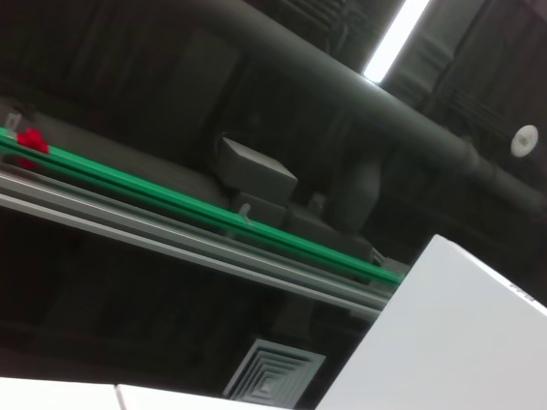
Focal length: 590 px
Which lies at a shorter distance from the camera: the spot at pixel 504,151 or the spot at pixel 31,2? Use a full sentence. Of the spot at pixel 504,151 and the spot at pixel 31,2, the camera is closer to the spot at pixel 31,2.
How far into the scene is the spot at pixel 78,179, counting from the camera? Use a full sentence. Looking through the camera, the spot at pixel 78,179 is about 211 centimetres away.
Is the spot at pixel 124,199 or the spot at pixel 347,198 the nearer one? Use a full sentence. Of the spot at pixel 124,199 and the spot at pixel 347,198, the camera is closer to the spot at pixel 124,199.
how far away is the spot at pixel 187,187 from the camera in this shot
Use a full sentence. From the viewpoint of this photo, the spot at pixel 187,187 is 253 centimetres away.
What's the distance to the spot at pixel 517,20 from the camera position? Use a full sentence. Relative to the camera, the spot at pixel 517,20 sits at a depth of 385 centimetres.
